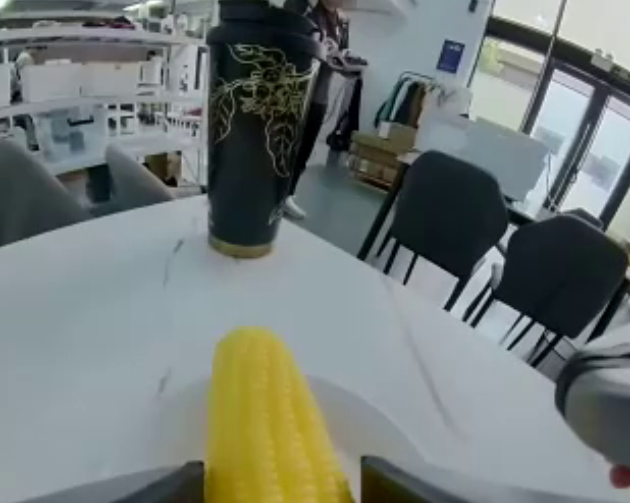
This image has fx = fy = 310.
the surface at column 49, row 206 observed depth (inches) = 16
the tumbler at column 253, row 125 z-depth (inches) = 8
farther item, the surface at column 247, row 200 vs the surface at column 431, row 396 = surface at column 247, row 200
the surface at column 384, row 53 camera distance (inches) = 164
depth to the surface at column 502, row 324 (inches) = 74
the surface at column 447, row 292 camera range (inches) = 77
